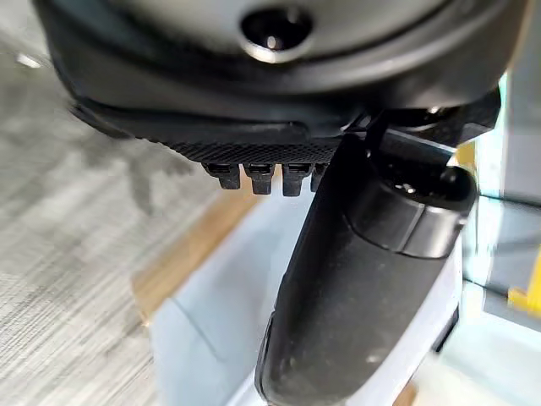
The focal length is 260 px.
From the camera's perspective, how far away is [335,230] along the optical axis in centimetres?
6.3

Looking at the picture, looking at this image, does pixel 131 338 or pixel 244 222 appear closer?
pixel 244 222

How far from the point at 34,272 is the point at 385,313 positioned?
67.0 centimetres

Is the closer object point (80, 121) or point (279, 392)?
point (279, 392)

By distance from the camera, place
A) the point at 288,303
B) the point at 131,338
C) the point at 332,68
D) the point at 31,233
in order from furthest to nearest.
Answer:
the point at 131,338, the point at 31,233, the point at 288,303, the point at 332,68

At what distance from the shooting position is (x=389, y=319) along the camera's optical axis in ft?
0.219

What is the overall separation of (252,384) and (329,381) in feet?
0.763

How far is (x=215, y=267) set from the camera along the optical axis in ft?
1.516

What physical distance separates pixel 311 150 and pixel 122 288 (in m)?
0.668

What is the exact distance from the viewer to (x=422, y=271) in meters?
0.062

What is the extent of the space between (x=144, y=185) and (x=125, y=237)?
12.3cm

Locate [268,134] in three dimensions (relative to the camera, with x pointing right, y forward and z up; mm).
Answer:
(-4, 64, 20)

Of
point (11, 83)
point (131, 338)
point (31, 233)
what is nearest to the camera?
point (11, 83)

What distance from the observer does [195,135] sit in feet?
0.216

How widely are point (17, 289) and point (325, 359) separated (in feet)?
2.208

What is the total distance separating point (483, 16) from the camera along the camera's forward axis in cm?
4.2

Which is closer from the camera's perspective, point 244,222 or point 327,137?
point 327,137

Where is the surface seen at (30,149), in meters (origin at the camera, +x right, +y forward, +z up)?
(-0.439, 0.438, 0.113)

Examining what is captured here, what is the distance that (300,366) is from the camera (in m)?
0.075

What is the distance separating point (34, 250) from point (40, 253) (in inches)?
0.41

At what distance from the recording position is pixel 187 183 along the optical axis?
60.9 centimetres

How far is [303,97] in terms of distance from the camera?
54mm

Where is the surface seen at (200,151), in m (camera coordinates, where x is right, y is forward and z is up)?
(-0.029, 0.090, 0.022)
